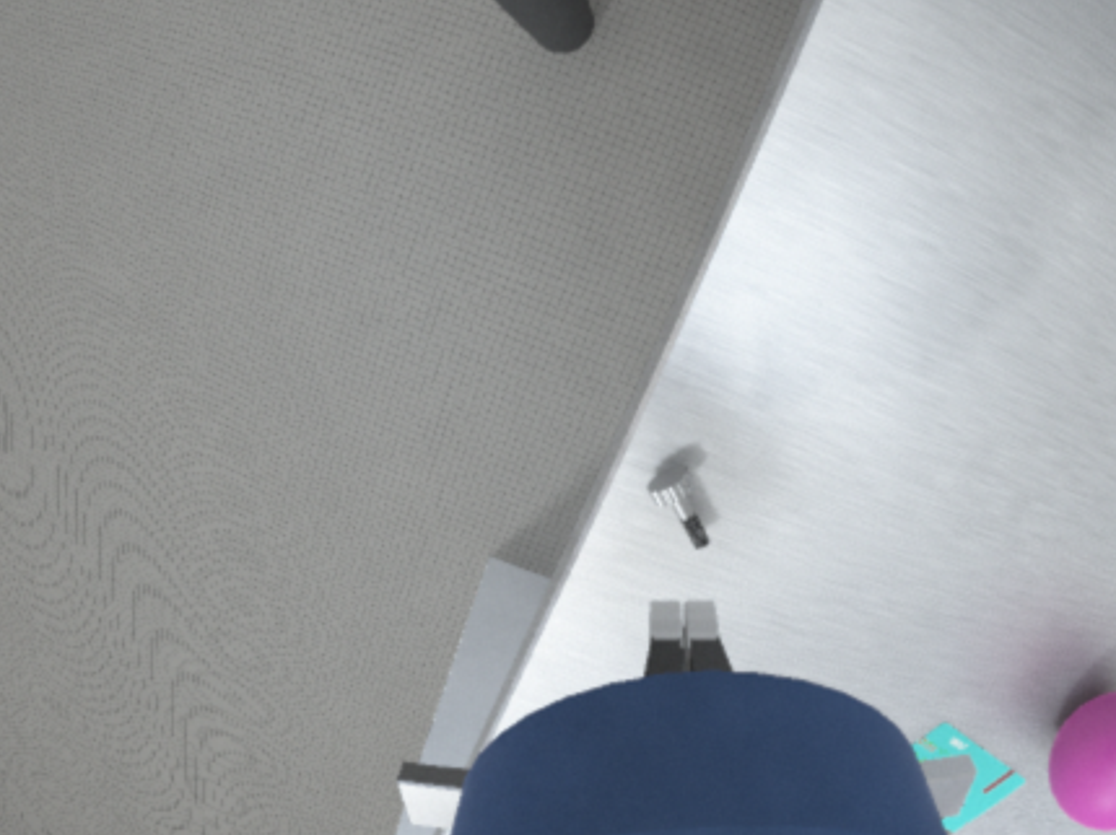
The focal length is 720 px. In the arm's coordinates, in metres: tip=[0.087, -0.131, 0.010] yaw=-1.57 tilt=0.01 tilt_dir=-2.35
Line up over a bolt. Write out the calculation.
Bolt: pixel (673, 491)
Where the gripper would land: (671, 499)
Offset right in the image ≈ 0.000 m
Offset up in the image ≈ 0.010 m
Image right, in the arm's axes = (cos(yaw), sin(yaw)) = (cos(-1.57), sin(-1.57)) = (0.001, -1.000)
Image up, in the arm's axes = (-sin(yaw), cos(yaw)) = (1.000, 0.001)
Move = offset right × image right + offset up × image up = 0.000 × (0.001, -1.000) + 0.010 × (1.000, 0.001) = (0.010, 0.000) m
Target = tip + move = (0.087, -0.131) + (0.010, 0.000) = (0.097, -0.131) m
Distance to move = √(0.010² + 0.000²) = 0.010 m
Lined up to begin with (within 0.02 m)? 0.010 < 0.02, so yes
